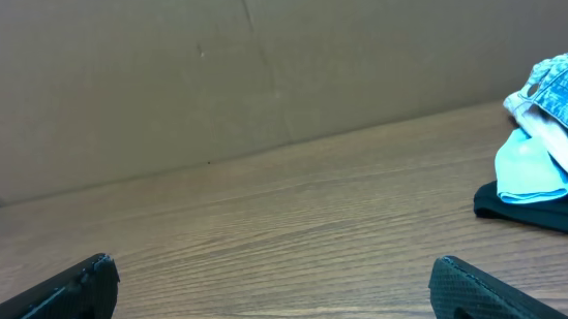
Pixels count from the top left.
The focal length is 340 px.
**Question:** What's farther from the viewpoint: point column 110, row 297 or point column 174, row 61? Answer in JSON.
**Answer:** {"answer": "point column 174, row 61"}

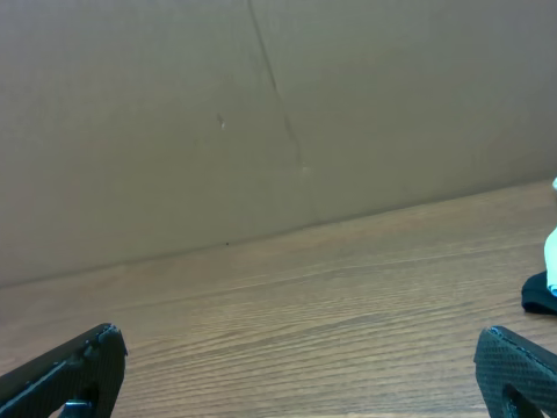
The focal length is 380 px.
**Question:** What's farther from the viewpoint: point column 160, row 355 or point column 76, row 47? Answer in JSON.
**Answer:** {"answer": "point column 76, row 47"}

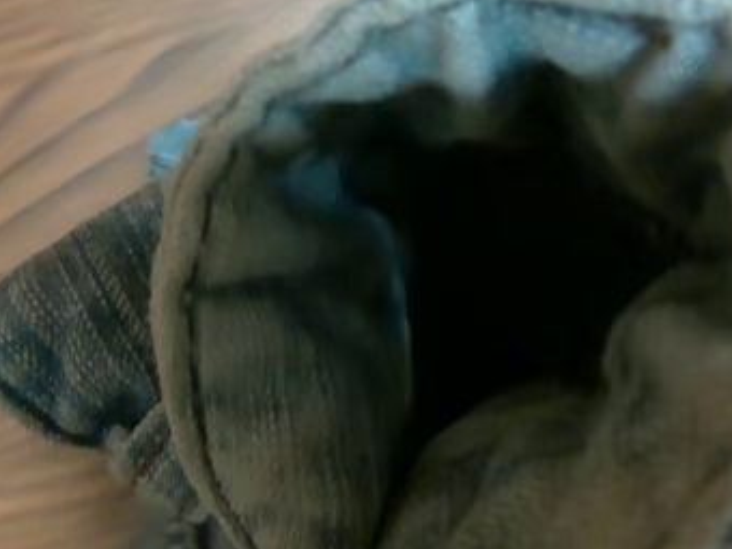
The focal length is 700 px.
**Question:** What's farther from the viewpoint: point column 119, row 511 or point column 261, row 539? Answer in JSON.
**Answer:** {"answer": "point column 119, row 511"}

